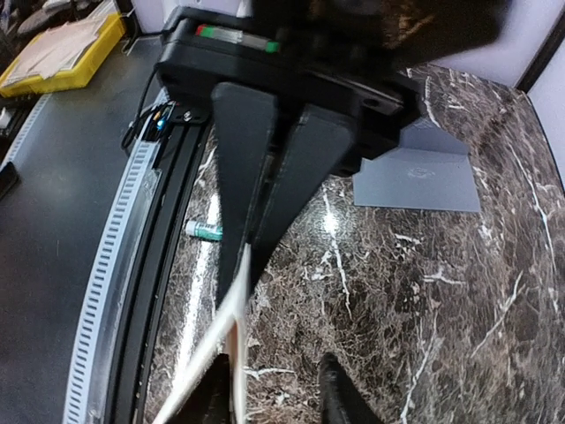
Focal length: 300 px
Which side would I find the envelope at (425,171) on relative to my fingers, left or right?
A. left
B. right
B. right

What distance along the pointing axis separates the jaws from the envelope at (425,171)?
A. 0.037 m
B. 0.363 m
C. 0.169 m
D. 0.079 m
B. 0.363 m

